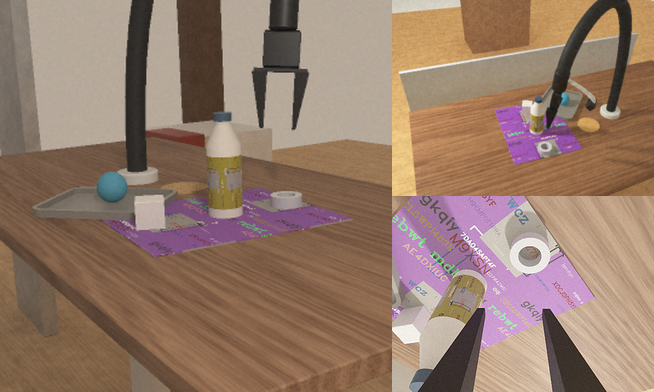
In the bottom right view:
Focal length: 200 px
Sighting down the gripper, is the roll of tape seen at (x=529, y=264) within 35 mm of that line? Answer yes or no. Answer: Yes.
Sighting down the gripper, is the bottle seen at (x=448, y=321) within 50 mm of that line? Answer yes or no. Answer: No.
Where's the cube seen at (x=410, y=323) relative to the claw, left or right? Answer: Left.
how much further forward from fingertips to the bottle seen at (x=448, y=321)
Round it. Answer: 3 cm.
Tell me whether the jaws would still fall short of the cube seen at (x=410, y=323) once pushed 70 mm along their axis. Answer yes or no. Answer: Yes.
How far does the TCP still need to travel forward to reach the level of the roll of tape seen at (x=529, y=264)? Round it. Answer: 12 cm.
